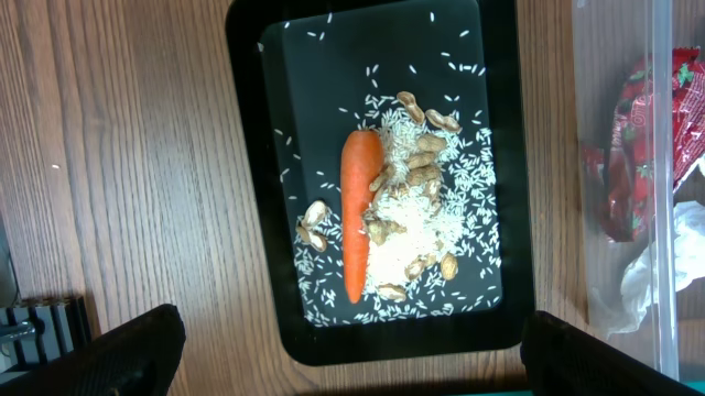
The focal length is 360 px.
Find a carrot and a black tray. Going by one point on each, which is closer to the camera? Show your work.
Carrot: pixel (364, 152), depth ≈ 25.4 cm
Black tray: pixel (468, 331), depth ≈ 29.1 cm
Comparison: 25.4 < 29.1
Answer: carrot
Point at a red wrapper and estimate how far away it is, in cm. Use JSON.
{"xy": [625, 212], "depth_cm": 23.6}
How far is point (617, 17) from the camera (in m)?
0.257
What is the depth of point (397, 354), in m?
0.291
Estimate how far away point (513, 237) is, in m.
0.281
